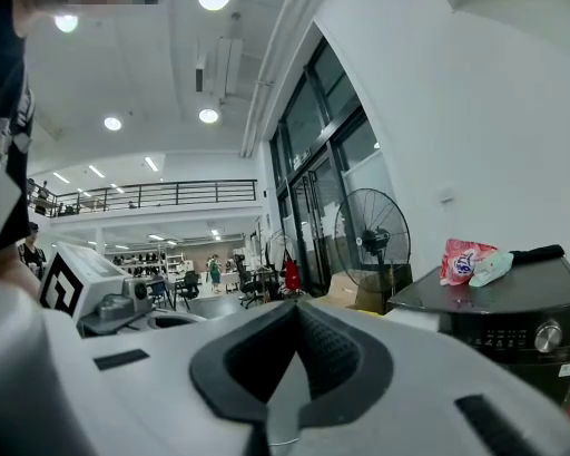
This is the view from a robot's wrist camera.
Query: Distance of the spot at pixel (251, 224) from the lens in cm? A rough figure will do. Write numbers in words.
Result: five hundred forty-nine centimetres
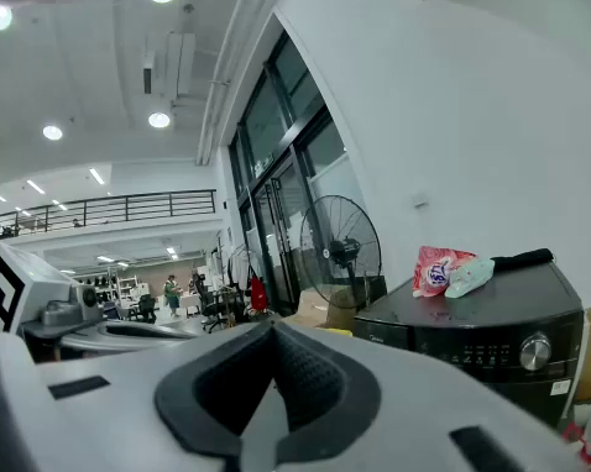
Query: Distance of the spot at pixel (176, 190) from the lens in cm? A rough figure will do. Write numbers in words.
Result: four hundred fifty-three centimetres
